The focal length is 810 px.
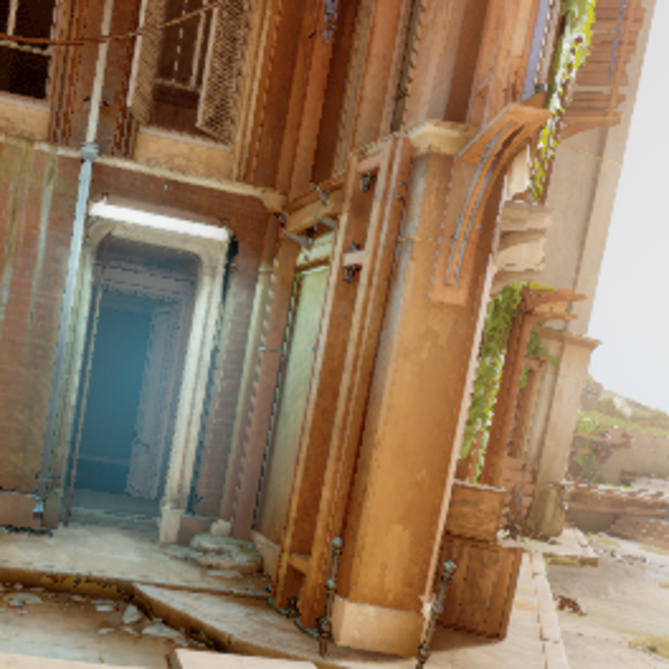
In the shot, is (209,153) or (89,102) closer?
(89,102)

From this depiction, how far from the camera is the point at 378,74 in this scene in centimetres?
857

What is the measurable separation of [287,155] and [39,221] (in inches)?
121

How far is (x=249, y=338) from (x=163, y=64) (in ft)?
30.9

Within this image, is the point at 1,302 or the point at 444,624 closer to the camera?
the point at 444,624

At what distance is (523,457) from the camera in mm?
18814

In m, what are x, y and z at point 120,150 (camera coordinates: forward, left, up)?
(9.96, 2.60, 2.13)

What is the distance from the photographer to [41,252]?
31.1ft

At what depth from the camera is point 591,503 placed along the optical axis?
2261 cm

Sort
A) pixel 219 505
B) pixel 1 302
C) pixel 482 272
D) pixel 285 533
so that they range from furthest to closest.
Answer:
pixel 219 505 → pixel 1 302 → pixel 285 533 → pixel 482 272

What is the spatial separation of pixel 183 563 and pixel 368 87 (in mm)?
5382

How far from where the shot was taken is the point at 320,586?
23.7ft

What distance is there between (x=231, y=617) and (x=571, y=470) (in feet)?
72.1

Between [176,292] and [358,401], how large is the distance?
5851mm

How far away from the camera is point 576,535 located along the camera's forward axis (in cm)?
1969

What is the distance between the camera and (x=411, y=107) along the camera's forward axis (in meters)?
8.18

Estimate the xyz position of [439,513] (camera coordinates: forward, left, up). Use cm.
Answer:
(728, -92, -163)

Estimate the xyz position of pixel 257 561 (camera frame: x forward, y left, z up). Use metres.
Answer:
(9.24, 0.91, -2.70)

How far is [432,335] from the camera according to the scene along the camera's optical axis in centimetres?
734

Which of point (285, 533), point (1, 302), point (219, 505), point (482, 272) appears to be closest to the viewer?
point (482, 272)

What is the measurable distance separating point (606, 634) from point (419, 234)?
19.9 ft

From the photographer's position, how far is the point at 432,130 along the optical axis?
7.31 meters

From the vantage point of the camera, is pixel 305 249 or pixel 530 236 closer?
pixel 530 236
